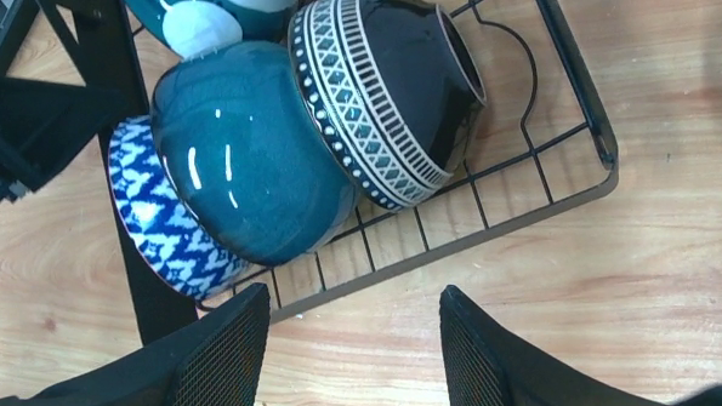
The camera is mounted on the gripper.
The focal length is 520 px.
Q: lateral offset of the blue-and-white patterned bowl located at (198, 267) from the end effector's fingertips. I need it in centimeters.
8.5 cm left
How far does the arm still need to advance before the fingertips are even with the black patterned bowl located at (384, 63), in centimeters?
11.7 cm
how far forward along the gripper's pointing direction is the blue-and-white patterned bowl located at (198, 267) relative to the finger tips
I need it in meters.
0.076 m
